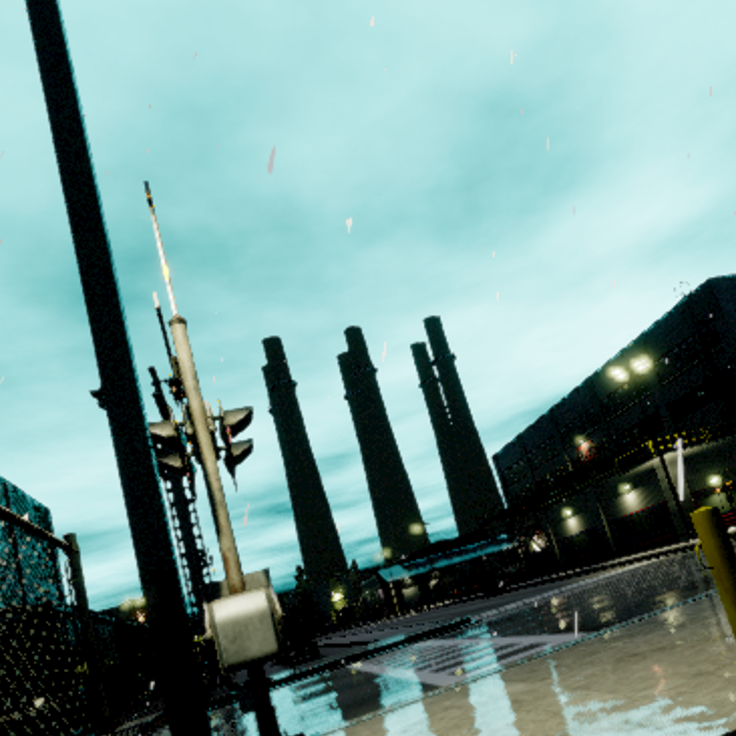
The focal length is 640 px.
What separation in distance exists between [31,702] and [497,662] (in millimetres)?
20432

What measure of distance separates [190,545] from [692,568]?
55.4ft

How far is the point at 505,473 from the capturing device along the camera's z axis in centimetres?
7285

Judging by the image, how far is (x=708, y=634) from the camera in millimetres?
5684

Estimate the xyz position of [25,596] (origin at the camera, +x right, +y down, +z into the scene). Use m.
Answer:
(-19.42, 13.59, 39.51)

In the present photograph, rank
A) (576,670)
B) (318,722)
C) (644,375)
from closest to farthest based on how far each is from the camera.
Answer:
(576,670) → (318,722) → (644,375)

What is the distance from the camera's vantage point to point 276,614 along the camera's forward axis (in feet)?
23.2

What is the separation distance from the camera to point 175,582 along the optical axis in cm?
354

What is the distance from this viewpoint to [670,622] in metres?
7.16

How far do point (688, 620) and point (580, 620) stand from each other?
658 cm

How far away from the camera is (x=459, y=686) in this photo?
24.5ft

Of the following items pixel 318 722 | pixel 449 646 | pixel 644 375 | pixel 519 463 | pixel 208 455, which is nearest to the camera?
pixel 208 455

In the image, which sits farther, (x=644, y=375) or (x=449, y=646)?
(x=644, y=375)

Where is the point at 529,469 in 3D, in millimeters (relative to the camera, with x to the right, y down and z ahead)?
(17462, 11041, 65911)

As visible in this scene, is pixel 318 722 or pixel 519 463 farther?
pixel 519 463

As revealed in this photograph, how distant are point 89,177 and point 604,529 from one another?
1598 inches

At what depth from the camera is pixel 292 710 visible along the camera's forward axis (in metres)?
13.1

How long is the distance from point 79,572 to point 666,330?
45472mm

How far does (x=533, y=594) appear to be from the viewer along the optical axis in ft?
103

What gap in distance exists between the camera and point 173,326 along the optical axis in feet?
27.4

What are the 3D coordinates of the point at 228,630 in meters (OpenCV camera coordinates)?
(-1.38, 2.70, 6.52)

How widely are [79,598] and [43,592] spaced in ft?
152
